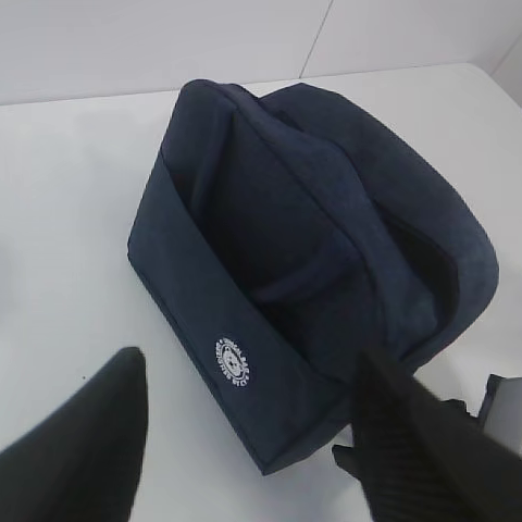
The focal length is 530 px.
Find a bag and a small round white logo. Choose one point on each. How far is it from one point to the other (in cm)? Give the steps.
Bag: at (297, 239), depth ~ 27.7 cm
Small round white logo: at (230, 356), depth ~ 34.9 cm
Difference across the image ~ 8.4 cm
Depth difference = 34.9 - 27.7 = 7.2 cm
Straight-line distance = sqrt(difference across the image**2 + depth difference**2) = sqrt(8.4**2 + 7.2**2) = 11.1 cm
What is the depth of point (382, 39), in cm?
70.7
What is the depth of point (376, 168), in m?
0.32
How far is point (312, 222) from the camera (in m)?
0.27
